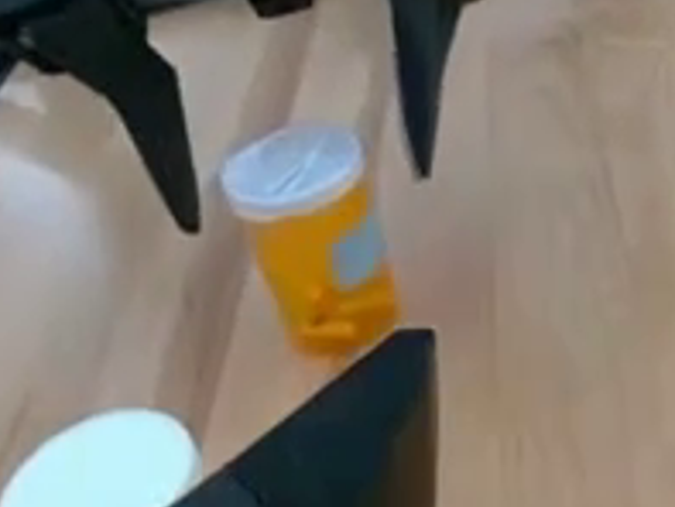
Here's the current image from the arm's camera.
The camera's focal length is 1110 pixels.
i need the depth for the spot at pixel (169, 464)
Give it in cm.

26.0 cm

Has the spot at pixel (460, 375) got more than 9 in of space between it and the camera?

yes

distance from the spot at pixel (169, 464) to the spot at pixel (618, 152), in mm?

240 mm

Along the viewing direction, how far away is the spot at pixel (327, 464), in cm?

7.7 cm

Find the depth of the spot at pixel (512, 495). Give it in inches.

12.1 in

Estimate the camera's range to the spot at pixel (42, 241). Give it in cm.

49.1 cm

